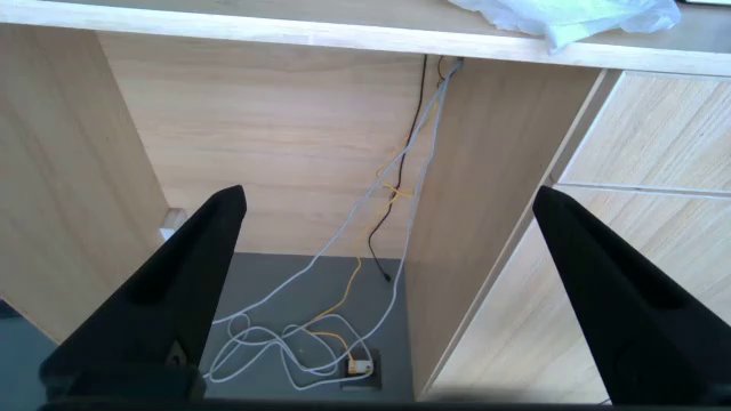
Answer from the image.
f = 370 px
**Question:** The spot at pixel (618, 102) or the spot at pixel (225, 54): which one is nearer the camera? Tell me briefly.
**Answer:** The spot at pixel (618, 102).

**Question:** The spot at pixel (47, 252) or the spot at pixel (346, 391): which one is nearer the camera? Tell me briefly.
**Answer:** The spot at pixel (47, 252).

**Question:** In this photo, does the spot at pixel (450, 78) lie less than 80 in from the point the shot was taken from?
**Answer:** Yes.

**Question:** Can you tell how far the spot at pixel (460, 365) is from the camera (inches)? Tell me briefly.
**Answer:** Somewhere near 30.8 in.

**Question:** Where along the depth axis is the spot at pixel (107, 88), counting from the camera (inches)? Answer in a sentence.
**Answer:** I'd estimate 32.8 in.

**Question:** What's the as-the-crow-flies distance from the spot at pixel (450, 78) to the spot at pixel (460, 365) (inches)? Tell me briefly.
**Answer:** About 23.6 in apart.

**Question:** Not the pixel distance, the real one: how far is the spot at pixel (47, 252) from the spot at pixel (346, 391) (inches)? Answer in a sentence.
**Answer:** That's roughly 29.8 in.

**Question:** distance the spot at pixel (225, 54) and the spot at pixel (618, 102)
(in inches) Answer in a sentence.
**Answer:** I get 29.5 in.

